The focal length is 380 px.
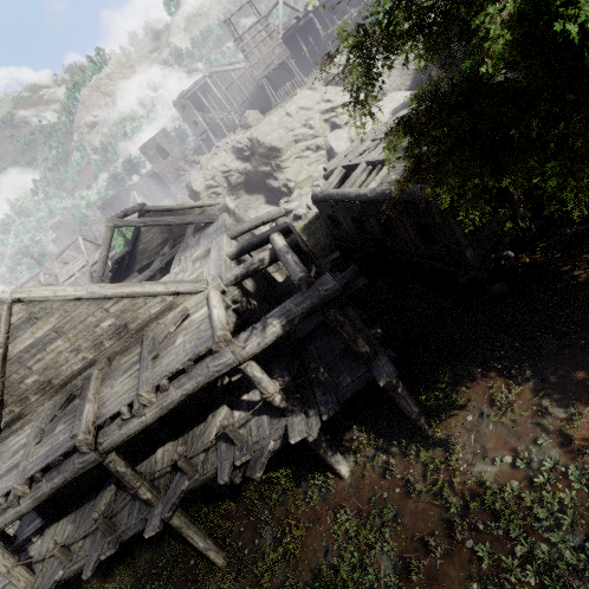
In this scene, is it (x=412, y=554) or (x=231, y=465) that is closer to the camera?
(x=412, y=554)

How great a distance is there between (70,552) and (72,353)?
5302mm

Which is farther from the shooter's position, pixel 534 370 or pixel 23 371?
pixel 23 371

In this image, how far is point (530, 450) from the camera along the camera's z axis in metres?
8.34

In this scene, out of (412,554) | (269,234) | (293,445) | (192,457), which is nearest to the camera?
(412,554)

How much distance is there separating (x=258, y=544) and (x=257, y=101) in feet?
180

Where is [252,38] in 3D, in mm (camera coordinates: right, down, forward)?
(-3868, -23017, 32855)

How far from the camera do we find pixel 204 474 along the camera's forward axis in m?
9.70

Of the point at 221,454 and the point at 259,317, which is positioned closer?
the point at 221,454

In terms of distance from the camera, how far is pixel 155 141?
64.7 m

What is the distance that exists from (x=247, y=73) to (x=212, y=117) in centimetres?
841

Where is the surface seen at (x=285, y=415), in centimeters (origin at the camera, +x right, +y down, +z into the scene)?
(-26, 296, 946)

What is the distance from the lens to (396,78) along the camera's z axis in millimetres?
29736

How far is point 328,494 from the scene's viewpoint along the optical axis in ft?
33.9

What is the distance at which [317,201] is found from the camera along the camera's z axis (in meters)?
18.7

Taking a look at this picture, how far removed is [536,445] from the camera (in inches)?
328

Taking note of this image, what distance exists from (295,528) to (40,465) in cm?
663

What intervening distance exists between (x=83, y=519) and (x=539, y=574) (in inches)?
451

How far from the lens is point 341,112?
28598 mm

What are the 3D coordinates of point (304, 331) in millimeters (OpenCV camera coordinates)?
(259, 1109, 11783)

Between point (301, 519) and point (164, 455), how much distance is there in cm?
419

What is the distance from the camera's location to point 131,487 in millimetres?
9427

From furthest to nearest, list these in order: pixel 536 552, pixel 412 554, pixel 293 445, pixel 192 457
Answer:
pixel 293 445, pixel 192 457, pixel 412 554, pixel 536 552
